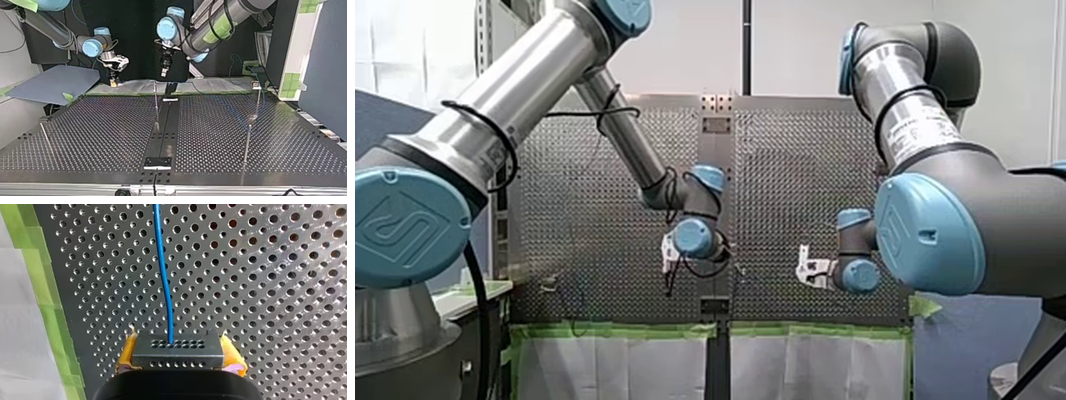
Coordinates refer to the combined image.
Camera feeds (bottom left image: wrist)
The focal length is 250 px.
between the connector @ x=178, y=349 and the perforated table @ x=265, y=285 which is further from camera The perforated table.
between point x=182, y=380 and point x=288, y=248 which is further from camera Point x=288, y=248.
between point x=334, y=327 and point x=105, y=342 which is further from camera Point x=105, y=342.
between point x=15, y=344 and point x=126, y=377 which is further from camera Point x=15, y=344.
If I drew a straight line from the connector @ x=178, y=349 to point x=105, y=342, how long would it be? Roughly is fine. Roughly 11 in.
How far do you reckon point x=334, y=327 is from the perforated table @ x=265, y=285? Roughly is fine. Roughly 4 in.
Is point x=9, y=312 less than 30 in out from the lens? Yes.
